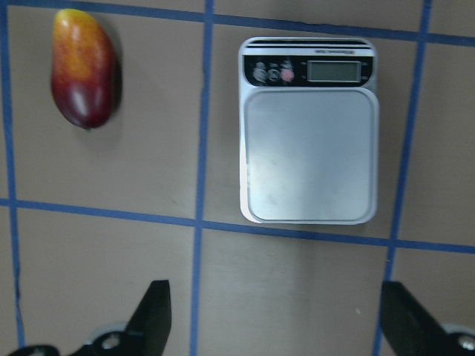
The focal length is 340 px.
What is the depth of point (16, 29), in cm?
38.9
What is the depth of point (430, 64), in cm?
38.8
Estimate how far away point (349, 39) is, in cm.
36.4
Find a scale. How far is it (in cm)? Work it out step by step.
Location: (309, 105)
Edge pixels: (308, 38), (308, 222)
Size in the image = 222 - 38 = 184 px
True size ≈ 20.0 cm
Distance = focal length * true size / size in the image = 340 * 20.0 / 184 = 37.0 cm
